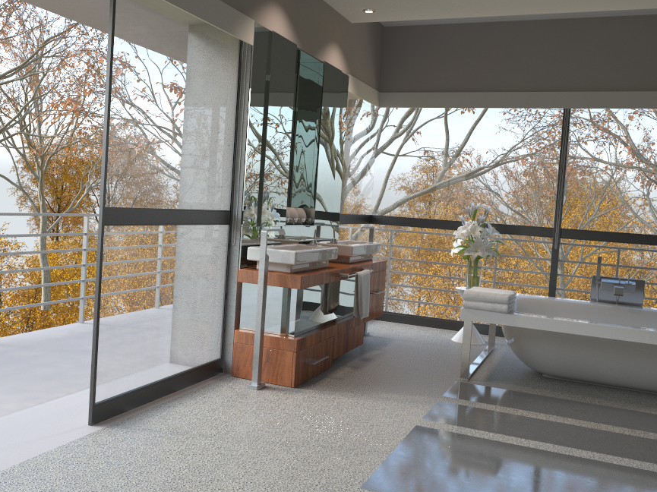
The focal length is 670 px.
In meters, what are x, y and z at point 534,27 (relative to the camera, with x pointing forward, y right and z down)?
(6.30, 1.91, -2.03)

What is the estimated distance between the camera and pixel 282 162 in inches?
190

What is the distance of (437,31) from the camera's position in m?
6.63

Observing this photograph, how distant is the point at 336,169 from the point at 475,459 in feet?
10.5

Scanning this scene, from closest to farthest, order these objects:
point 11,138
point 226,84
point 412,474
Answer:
point 412,474 < point 226,84 < point 11,138

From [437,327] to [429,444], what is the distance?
11.2ft

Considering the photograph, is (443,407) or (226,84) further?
(226,84)

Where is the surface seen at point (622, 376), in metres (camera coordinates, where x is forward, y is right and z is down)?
(4.71, 2.02, 0.90)

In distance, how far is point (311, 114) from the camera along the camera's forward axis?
545cm

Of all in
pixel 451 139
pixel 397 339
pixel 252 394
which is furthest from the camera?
pixel 451 139

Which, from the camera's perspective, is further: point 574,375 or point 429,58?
point 429,58

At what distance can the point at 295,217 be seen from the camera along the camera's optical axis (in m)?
5.24

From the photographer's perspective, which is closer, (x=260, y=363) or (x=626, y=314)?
(x=260, y=363)

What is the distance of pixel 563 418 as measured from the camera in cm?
403

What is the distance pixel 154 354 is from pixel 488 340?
325 cm

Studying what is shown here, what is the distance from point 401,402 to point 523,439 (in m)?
0.79

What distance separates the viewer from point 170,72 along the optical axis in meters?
4.84

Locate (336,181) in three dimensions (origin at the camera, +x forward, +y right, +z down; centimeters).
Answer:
(590, 7, -57)

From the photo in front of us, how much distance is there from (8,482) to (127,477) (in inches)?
17.8

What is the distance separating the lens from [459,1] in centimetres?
516

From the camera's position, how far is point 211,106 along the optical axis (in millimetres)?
7183

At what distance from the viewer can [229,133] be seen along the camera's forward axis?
7035mm

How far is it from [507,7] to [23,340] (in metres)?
4.49
